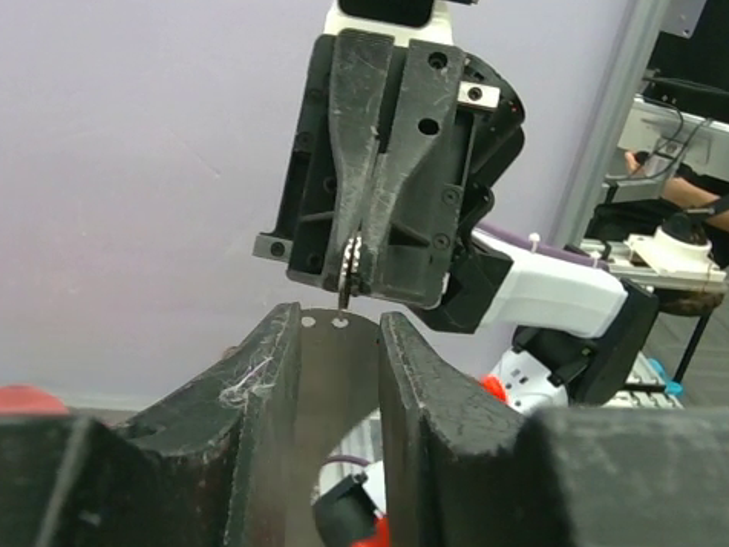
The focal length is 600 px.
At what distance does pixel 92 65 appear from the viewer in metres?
0.60

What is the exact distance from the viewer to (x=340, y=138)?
0.654 ft

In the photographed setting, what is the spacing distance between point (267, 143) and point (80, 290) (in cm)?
30.2

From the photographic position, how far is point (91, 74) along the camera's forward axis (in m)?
0.60

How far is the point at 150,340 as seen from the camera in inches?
30.66

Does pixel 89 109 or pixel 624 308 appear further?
pixel 89 109

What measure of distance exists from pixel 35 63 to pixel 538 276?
0.53 meters

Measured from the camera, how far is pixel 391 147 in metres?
0.20

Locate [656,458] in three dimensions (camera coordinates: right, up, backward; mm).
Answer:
(17, -11, -35)

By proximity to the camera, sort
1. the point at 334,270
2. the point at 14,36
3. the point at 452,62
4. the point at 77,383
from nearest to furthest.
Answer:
the point at 334,270
the point at 452,62
the point at 14,36
the point at 77,383

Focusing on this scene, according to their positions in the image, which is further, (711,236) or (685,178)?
(711,236)

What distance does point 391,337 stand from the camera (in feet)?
0.40

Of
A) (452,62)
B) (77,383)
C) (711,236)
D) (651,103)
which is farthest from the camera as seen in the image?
(711,236)

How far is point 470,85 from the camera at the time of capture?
24.0cm

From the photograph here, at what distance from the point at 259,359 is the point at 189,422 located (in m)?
0.03

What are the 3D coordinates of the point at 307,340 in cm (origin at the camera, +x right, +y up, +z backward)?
(-1.5, -1.7, -15.5)

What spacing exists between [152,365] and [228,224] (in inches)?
9.32

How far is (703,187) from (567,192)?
801 mm

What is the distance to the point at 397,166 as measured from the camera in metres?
0.19

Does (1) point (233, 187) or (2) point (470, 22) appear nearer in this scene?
(2) point (470, 22)

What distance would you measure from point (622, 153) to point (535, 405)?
1.868 ft

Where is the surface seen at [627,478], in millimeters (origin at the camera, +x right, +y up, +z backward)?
(15, -11, -34)

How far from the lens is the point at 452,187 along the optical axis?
234 millimetres
